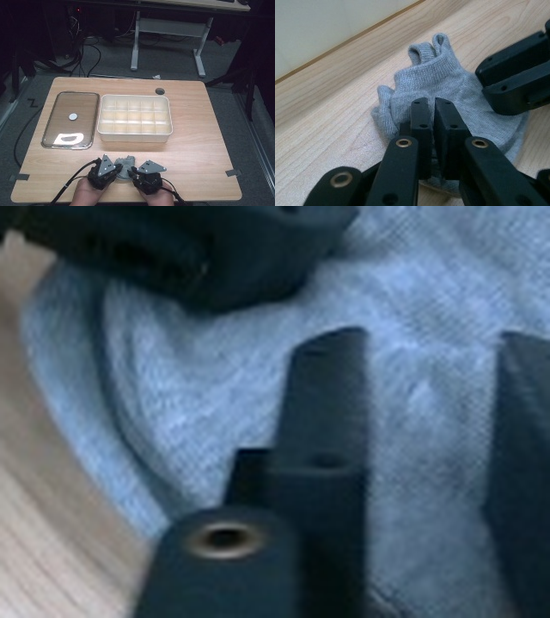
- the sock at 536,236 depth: 9.8 centimeters
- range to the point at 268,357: 10.5 centimeters
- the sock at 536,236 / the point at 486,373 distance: 1.7 centimeters
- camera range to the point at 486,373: 9.8 centimeters
